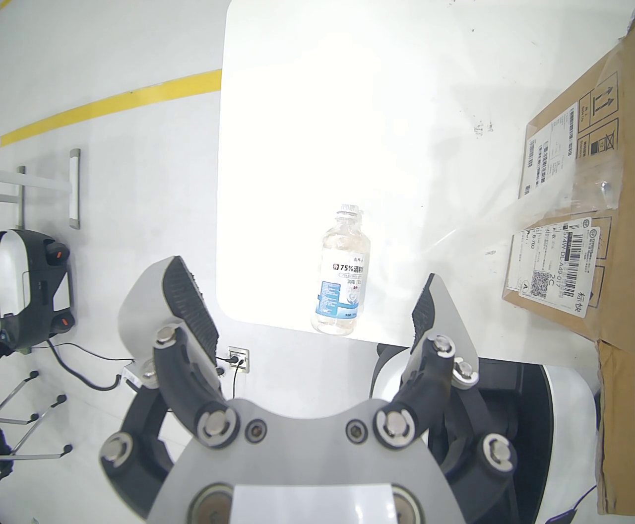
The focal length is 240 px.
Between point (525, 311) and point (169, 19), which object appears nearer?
point (525, 311)

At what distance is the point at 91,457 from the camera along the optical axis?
1.489m

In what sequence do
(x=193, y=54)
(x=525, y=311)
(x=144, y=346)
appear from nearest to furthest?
(x=144, y=346), (x=525, y=311), (x=193, y=54)

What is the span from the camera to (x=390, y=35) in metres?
0.324

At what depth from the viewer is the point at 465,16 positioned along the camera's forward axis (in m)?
0.295

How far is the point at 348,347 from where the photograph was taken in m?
0.982

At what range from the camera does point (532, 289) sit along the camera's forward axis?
0.821 ft

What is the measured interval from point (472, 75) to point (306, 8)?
0.278 metres

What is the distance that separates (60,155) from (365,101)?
6.518 feet

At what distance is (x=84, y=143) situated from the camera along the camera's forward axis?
130.5 centimetres

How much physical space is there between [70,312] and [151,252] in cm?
78.8

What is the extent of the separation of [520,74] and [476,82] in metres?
0.059

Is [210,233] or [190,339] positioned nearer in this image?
[190,339]

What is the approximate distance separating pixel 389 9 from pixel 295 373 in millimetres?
1141

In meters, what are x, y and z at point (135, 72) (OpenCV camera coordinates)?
(-0.927, -1.026, 1.177)

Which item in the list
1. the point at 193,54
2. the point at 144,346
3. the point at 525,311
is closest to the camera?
the point at 144,346

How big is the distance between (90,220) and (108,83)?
79.0cm

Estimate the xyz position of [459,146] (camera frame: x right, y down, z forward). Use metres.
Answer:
(0.206, -0.161, 0.314)

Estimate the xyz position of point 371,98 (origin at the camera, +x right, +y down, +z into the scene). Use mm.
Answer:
(93, -242, 339)

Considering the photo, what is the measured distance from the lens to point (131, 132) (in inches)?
47.55

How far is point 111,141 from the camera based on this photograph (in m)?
1.248

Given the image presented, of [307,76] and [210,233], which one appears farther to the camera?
[210,233]

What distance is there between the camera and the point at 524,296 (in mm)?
265
